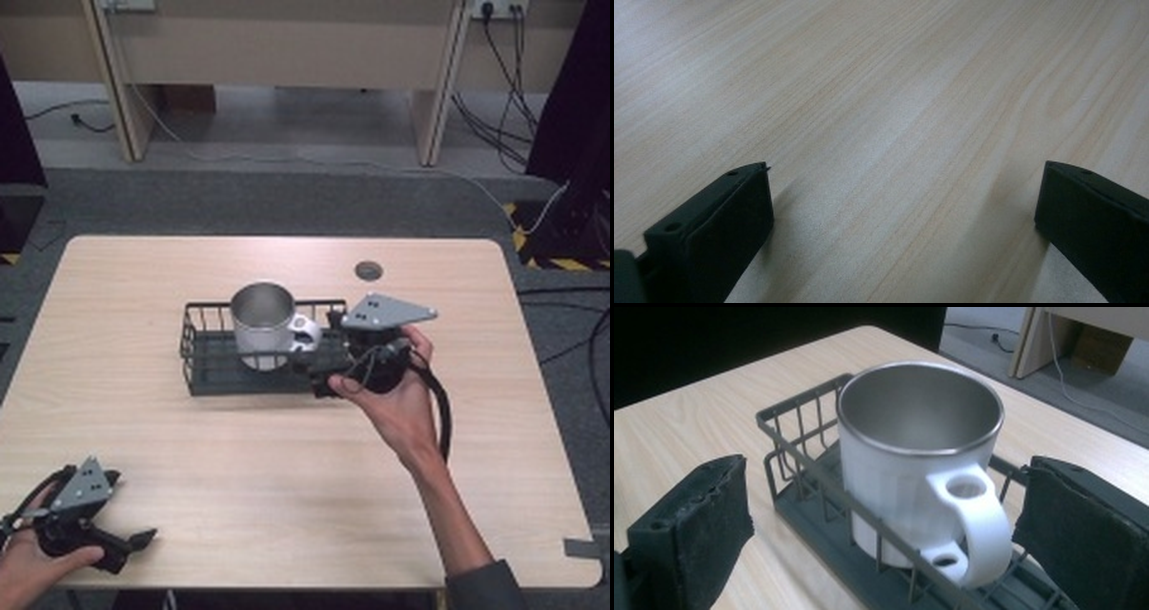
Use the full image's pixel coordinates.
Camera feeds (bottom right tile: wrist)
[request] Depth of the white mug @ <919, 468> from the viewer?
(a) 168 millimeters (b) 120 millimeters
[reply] a
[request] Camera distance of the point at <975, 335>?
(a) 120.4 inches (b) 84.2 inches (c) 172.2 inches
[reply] b
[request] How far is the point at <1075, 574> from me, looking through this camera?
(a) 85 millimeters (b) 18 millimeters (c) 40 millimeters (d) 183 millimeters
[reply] a
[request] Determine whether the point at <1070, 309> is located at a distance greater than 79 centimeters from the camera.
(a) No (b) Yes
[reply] b
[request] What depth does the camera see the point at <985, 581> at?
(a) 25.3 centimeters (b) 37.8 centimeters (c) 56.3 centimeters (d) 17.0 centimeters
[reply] d
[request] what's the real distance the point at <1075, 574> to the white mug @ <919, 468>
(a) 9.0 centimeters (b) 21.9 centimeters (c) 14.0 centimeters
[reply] a
